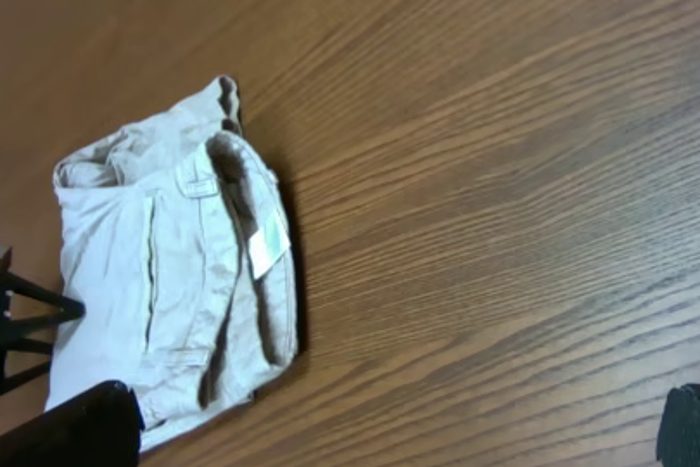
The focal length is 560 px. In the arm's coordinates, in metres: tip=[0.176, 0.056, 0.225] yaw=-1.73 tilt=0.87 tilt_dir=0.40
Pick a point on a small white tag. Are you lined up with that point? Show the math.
Small white tag: at (268, 244)
Going straight down, the gripper lands at: (644, 382)
Offset right in the picture ≈ -0.267 m
Offset up in the picture ≈ 0.099 m
Picture right, in the arm's axes = (cos(yaw), sin(yaw)) = (cos(-1.73), sin(-1.73)) = (-0.159, -0.987)
Picture up, in the arm's axes = (-sin(yaw), cos(yaw)) = (0.987, -0.159)
Move = offset right × picture right + offset up × picture up = -0.267 × (-0.159, -0.987) + 0.099 × (0.987, -0.159) = (0.140, 0.248) m
Goal = tip + move = (0.176, 0.056) + (0.140, 0.248) = (0.316, 0.304) m
Length of the move = √(0.140² + 0.248²) = 0.285 m
Lined up (within 0.02 m)? 0.285 ≥ 0.02, so no
